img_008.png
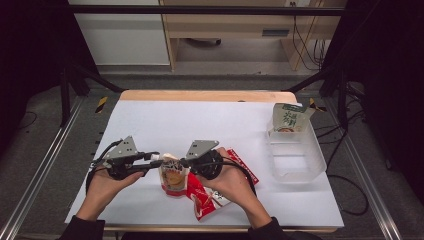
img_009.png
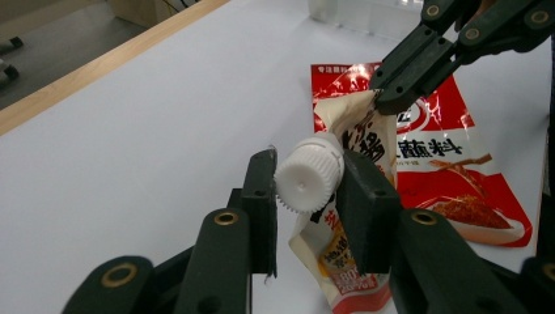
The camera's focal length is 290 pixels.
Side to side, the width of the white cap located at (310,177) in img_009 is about 0.7 inches.
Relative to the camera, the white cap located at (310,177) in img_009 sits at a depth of 3.4 inches.
